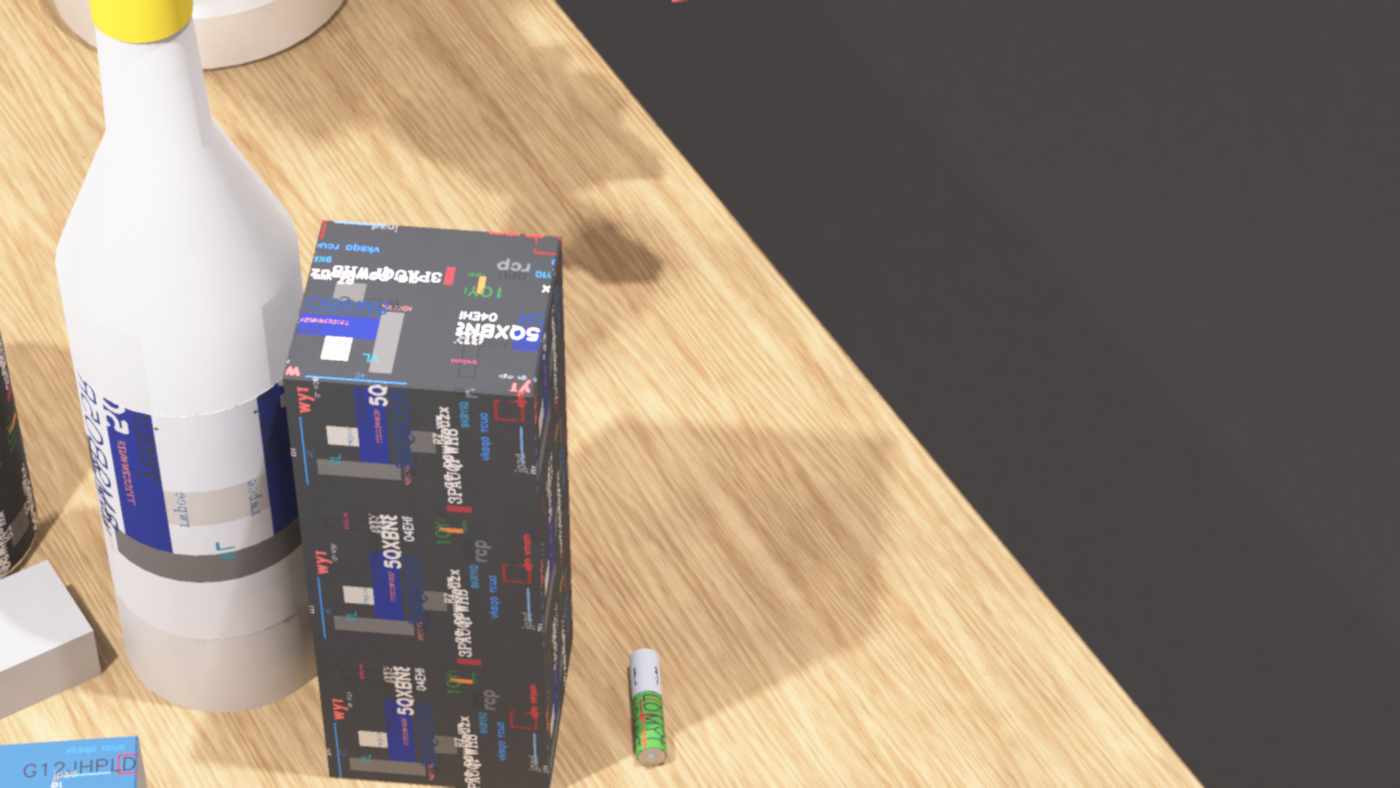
Input: Estimate the camera's range to the spot at pixel (x=197, y=559). Use cm. Leave out the unit.
Output: 110.1
Input: Give the range difference of the spot at pixel (x=571, y=463) relative to the spot at pixel (x=352, y=264). Use cm. Leave out the unit.
Output: 21.1
Input: I need to know if the battery located at (x=647, y=707) is closer than 200 cm to the camera. Yes or no?
Output: Yes.
